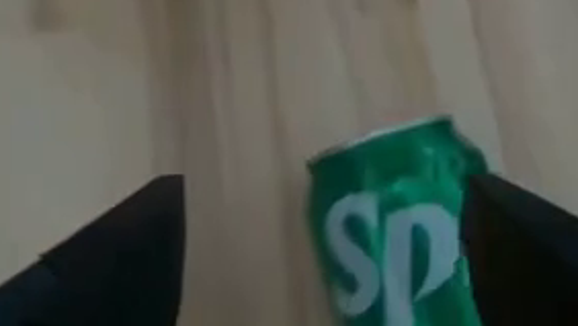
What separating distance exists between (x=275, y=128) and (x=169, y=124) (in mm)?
42

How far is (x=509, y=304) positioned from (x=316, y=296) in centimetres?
17.0

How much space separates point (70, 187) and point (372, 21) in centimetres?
14.0

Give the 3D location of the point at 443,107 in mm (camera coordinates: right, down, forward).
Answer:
(63, -23, 277)

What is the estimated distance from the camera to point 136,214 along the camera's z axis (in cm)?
8.9

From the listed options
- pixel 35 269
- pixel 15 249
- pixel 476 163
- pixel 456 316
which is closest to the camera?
pixel 35 269

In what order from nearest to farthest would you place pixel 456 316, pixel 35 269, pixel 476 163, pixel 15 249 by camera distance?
pixel 35 269, pixel 456 316, pixel 476 163, pixel 15 249

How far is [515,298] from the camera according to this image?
0.088 metres

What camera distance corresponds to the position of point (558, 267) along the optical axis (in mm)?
77

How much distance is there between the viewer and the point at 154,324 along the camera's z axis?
88 mm

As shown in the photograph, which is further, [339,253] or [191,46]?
[191,46]

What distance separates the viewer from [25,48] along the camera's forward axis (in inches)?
10.11

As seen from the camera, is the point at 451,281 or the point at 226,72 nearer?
the point at 451,281

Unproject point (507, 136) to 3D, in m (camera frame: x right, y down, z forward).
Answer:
(0.089, -0.012, 0.278)

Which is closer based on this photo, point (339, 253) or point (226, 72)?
point (339, 253)

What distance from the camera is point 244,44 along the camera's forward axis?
10.63 inches

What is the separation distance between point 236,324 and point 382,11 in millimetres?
140

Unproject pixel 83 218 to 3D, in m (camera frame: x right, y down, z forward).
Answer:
(-0.078, 0.020, 0.249)

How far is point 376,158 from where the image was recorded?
20.7 cm

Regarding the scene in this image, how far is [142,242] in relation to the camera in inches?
3.17

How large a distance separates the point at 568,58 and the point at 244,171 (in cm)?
14.8

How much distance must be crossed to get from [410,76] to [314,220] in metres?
0.089

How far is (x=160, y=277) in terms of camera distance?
90 millimetres
